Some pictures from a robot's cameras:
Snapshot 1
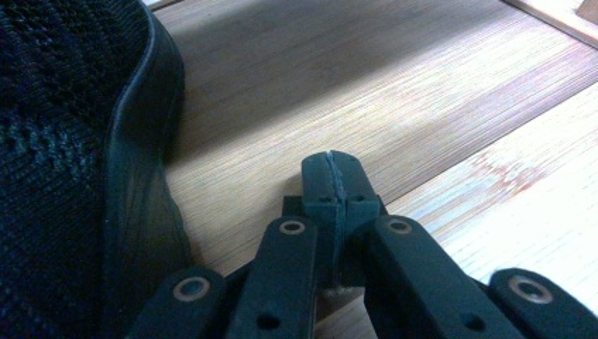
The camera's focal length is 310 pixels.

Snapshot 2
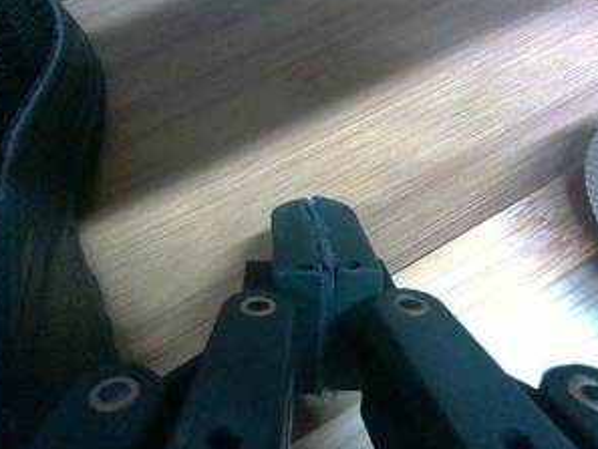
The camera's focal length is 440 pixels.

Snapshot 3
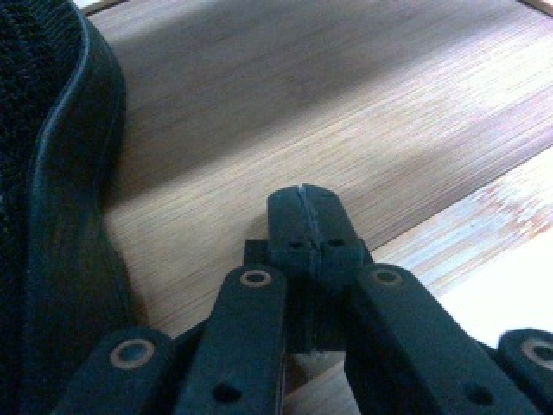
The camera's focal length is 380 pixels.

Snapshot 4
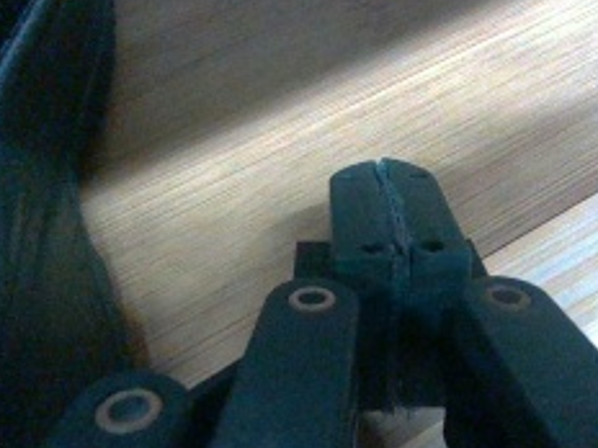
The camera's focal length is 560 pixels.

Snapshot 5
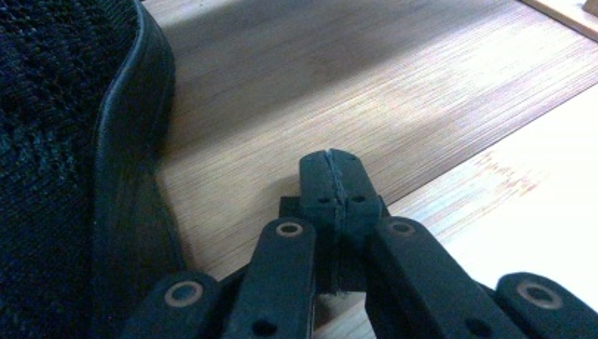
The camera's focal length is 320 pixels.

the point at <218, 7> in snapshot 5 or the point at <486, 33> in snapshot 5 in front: the point at <486, 33> in snapshot 5
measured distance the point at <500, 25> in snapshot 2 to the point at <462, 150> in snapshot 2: 63 mm
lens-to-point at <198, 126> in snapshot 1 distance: 144 mm
